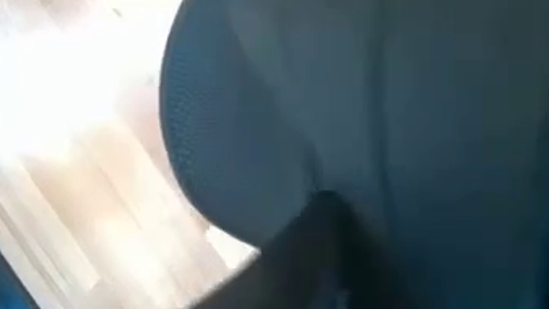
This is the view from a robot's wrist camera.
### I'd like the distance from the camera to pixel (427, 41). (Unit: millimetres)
85 millimetres

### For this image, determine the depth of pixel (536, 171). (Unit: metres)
0.075 metres

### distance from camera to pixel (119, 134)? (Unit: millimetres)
229 millimetres

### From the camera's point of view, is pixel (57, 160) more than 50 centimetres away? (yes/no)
no

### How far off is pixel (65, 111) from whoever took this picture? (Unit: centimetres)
25.4 centimetres

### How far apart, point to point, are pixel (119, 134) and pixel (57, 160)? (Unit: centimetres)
7.3 centimetres

